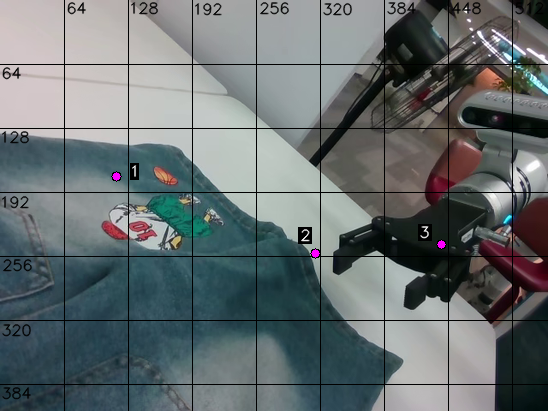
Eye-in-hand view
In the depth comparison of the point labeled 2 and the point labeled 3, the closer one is the point labeled 3.
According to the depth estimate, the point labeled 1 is forty-six centimetres from the camera.
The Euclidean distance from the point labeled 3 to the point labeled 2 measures twenty centimetres.
